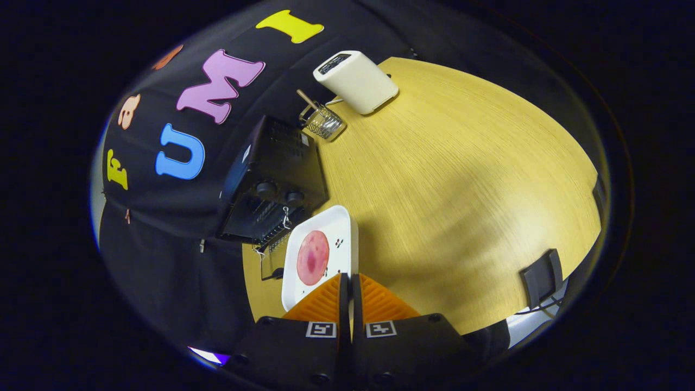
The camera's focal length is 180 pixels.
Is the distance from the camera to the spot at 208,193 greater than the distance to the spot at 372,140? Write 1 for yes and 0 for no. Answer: 1
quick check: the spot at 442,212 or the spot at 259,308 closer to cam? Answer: the spot at 442,212
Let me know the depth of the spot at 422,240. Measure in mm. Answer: 233 mm
